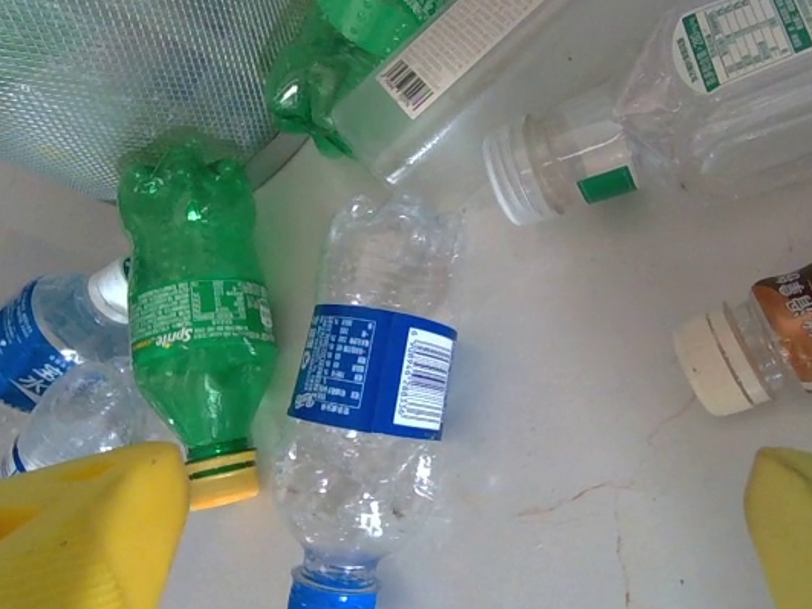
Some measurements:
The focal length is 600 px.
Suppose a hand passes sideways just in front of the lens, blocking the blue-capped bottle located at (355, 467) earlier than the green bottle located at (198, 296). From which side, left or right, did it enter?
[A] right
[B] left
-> A
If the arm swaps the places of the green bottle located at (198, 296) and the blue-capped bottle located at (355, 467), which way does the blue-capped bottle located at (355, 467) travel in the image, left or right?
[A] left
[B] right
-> A
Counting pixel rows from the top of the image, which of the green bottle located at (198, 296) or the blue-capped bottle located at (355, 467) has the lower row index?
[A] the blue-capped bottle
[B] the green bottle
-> B
